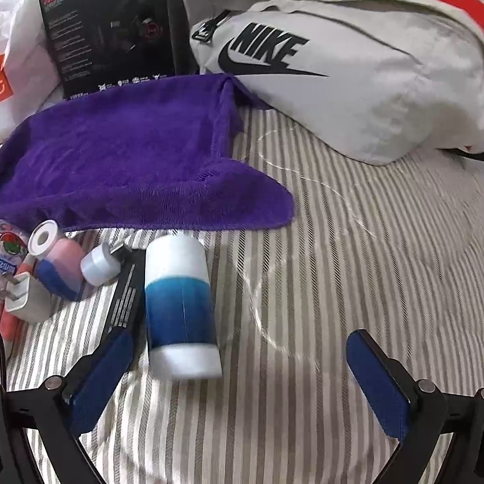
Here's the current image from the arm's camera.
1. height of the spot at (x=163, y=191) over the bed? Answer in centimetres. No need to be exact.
It's 4 cm up.
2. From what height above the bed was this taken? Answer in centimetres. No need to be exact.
The camera is at 14 cm.
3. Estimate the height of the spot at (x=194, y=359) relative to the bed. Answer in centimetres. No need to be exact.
It's 3 cm up.
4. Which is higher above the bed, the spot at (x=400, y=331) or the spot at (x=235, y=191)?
The spot at (x=235, y=191) is higher.
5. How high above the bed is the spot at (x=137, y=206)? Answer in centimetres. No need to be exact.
Its height is 3 cm.
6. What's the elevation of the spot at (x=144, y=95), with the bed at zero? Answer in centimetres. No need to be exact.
It's 2 cm up.
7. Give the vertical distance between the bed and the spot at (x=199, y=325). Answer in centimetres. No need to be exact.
Its height is 3 cm.
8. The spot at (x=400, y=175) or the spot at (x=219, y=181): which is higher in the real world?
The spot at (x=219, y=181) is higher.
